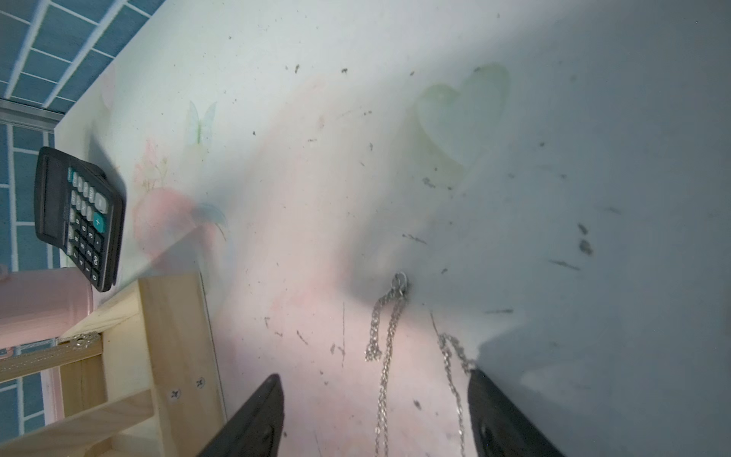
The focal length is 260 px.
(1) Distance the end effector must still advance to draw even with the black calculator at (x=77, y=202)?
(A) 22.0 centimetres
(B) 14.0 centimetres
(C) 5.6 centimetres
(D) 8.8 centimetres
Solution: (A) 22.0 centimetres
